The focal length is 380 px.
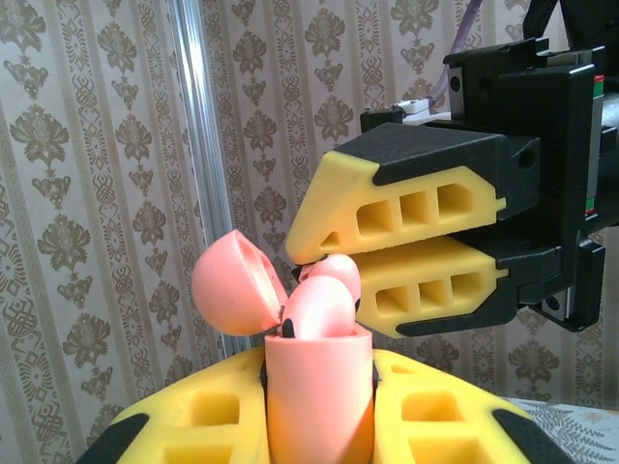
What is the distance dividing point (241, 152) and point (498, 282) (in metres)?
0.639

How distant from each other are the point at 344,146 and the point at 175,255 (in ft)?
1.935

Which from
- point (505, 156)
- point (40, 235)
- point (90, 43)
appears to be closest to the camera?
point (505, 156)

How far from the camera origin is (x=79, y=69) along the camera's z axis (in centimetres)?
51.0

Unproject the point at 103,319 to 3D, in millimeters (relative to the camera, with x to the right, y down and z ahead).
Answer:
(-296, 123, 528)

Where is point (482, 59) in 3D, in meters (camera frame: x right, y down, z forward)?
(0.057, -0.059, 0.126)

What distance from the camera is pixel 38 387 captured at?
17.58 inches

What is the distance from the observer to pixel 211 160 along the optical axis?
0.708 m

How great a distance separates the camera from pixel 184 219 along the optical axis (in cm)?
68.3

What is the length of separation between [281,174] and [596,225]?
0.583 metres

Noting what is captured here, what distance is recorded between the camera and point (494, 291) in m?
0.119

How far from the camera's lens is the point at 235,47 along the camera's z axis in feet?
2.187

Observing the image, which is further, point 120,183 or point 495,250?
point 120,183

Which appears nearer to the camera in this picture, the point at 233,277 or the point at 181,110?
the point at 233,277

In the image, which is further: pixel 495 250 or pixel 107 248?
pixel 107 248

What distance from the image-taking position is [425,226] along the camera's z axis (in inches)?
4.31

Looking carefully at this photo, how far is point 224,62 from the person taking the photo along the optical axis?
0.681 meters

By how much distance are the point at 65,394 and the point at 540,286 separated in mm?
561

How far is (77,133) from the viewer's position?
19.83 inches

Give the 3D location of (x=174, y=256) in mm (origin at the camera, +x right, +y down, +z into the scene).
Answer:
(-242, 42, 659)

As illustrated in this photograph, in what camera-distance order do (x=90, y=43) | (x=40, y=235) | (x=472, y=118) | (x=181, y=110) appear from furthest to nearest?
(x=181, y=110) > (x=90, y=43) > (x=40, y=235) > (x=472, y=118)

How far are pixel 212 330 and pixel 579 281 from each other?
2.296ft

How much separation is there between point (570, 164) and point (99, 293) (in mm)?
571
